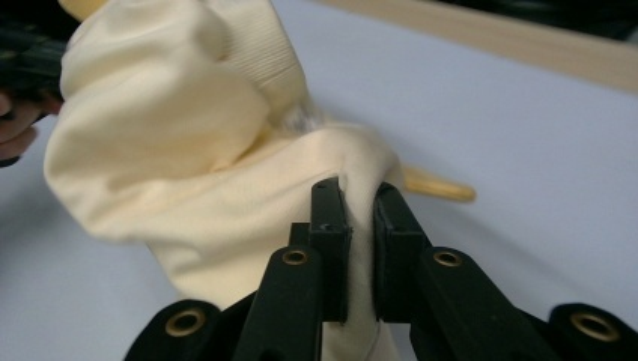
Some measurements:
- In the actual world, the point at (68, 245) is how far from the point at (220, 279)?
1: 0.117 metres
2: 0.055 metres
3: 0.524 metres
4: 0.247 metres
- 4
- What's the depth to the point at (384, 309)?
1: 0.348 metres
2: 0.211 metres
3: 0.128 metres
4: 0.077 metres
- 4
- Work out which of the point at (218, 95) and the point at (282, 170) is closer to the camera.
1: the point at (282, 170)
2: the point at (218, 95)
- 1
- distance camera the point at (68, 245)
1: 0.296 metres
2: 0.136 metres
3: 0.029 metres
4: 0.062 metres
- 1
